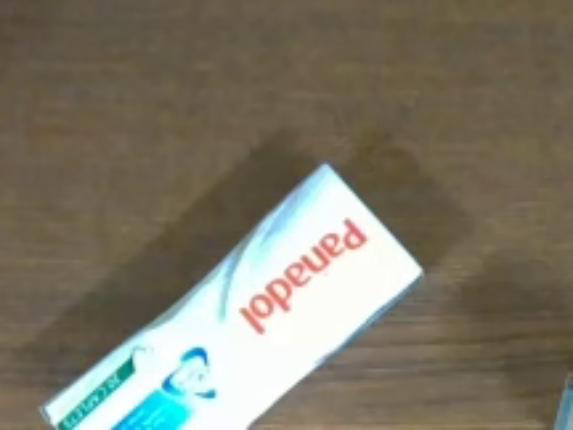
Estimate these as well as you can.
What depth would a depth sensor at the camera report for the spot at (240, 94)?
Somewhere near 340 millimetres.
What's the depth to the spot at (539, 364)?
Its depth is about 301 millimetres.
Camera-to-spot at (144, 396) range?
291 millimetres from the camera.
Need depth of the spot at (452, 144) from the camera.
322 millimetres, roughly.
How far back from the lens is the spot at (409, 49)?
About 332 millimetres.
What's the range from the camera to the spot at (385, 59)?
333 millimetres from the camera.
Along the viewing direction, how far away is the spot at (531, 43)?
Depth: 324 millimetres.
